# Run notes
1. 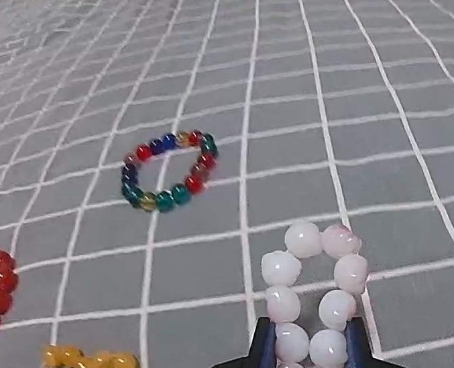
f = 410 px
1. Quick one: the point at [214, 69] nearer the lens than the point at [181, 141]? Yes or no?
No.
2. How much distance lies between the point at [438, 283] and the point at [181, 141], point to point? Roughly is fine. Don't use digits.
Seventeen centimetres.
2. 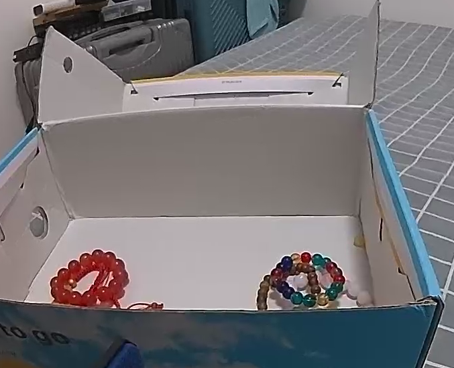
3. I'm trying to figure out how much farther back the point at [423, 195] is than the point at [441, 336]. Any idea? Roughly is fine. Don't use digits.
Seventeen centimetres.
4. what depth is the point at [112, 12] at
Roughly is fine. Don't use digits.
One hundred one centimetres.
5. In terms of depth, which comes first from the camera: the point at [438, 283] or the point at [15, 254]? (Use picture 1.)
The point at [438, 283].
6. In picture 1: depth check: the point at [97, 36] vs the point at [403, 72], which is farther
The point at [97, 36].
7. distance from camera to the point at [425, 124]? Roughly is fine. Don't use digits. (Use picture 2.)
Sixty-four centimetres.
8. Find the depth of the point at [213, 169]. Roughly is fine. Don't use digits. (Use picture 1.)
Twenty-four centimetres.
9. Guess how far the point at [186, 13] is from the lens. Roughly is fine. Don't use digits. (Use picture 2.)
One hundred twelve centimetres.
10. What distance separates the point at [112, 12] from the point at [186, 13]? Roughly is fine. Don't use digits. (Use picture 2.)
Twenty-two centimetres.
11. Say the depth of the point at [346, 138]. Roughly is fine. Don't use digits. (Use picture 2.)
Thirty-six centimetres.
